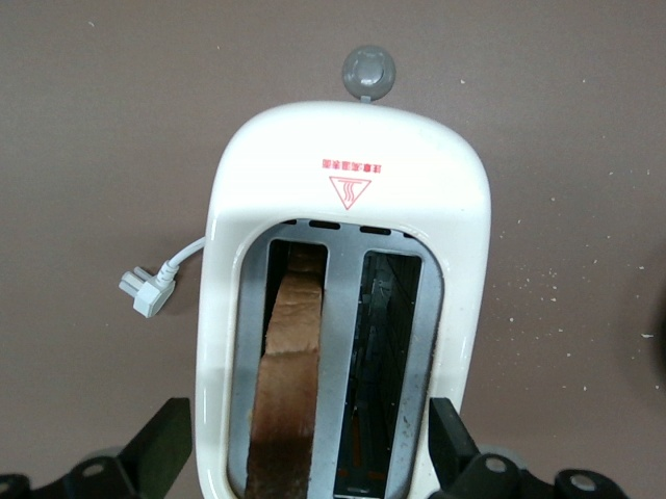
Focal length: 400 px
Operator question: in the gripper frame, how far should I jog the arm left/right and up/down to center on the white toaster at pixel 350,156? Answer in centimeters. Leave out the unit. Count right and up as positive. [1.6, 10.1]
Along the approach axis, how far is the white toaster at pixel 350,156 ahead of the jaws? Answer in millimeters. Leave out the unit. 8
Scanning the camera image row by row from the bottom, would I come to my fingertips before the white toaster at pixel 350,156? yes
